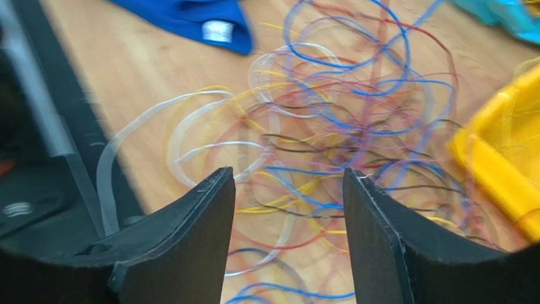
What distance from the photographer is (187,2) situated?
43.3 cm

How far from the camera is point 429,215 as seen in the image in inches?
12.95

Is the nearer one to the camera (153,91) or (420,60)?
(153,91)

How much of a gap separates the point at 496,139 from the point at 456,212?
0.090 m

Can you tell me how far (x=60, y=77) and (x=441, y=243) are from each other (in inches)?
16.57

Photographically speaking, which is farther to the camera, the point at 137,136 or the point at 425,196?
the point at 137,136

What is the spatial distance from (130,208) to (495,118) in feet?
1.052

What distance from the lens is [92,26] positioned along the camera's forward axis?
0.435 meters

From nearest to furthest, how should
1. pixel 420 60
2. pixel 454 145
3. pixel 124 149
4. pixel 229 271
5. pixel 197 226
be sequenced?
pixel 197 226, pixel 229 271, pixel 454 145, pixel 124 149, pixel 420 60

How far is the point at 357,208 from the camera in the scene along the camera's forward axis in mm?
119

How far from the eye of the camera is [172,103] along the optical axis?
38.6cm

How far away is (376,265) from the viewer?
0.307 feet

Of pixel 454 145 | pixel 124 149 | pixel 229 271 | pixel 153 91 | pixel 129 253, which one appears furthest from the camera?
pixel 153 91

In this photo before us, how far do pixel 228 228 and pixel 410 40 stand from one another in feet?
1.249

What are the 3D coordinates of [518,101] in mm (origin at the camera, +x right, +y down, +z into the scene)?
(218, -44, 322)

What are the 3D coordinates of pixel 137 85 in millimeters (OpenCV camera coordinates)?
(-135, -69, 396)

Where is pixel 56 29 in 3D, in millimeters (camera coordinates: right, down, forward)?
(-240, -137, 434)

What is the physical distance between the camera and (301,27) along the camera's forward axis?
442 millimetres

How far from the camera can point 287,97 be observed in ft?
1.283

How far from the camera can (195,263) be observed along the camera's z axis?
0.316 feet

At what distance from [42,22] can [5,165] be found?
0.191 meters

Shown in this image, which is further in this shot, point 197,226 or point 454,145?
point 454,145

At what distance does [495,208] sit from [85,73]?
1.377 ft
